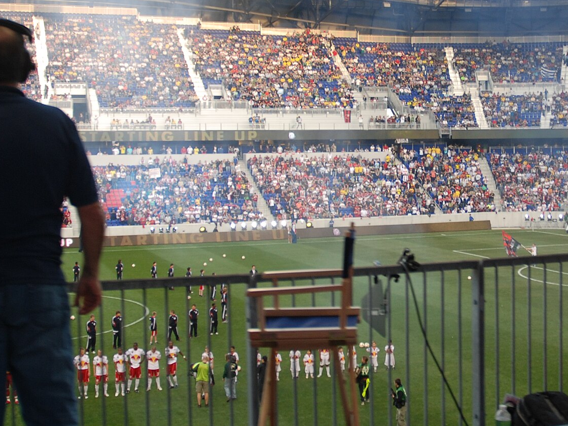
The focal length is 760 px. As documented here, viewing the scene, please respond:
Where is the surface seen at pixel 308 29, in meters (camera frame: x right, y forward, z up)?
(1.66, 50.26, 12.29)

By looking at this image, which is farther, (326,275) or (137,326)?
(137,326)

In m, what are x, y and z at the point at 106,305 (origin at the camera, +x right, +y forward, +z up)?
(-4.95, 22.95, -2.57)

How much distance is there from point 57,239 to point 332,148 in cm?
4078

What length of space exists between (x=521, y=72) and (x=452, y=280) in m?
32.0

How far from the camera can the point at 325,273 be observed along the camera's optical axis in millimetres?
4060

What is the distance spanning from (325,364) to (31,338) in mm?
12928

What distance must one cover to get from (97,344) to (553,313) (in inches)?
412

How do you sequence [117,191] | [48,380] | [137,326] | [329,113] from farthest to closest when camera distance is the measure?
1. [329,113]
2. [117,191]
3. [137,326]
4. [48,380]

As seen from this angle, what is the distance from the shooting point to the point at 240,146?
42.5m

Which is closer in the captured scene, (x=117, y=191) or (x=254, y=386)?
(x=254, y=386)

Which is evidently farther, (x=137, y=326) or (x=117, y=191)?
(x=117, y=191)

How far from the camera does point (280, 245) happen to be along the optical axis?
33.4 m

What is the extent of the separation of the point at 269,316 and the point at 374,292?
1231 millimetres

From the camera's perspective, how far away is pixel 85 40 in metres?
43.9

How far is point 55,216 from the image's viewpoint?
10.3 feet

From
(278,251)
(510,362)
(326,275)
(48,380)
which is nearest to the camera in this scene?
(48,380)

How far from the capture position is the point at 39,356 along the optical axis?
307cm

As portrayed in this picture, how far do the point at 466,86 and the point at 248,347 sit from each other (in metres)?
46.7

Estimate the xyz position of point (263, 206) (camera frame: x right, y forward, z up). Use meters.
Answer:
(-0.93, 38.27, 0.39)

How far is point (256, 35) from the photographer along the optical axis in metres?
48.3

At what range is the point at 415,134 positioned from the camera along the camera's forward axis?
44.1 m

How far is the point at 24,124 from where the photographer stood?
302 centimetres
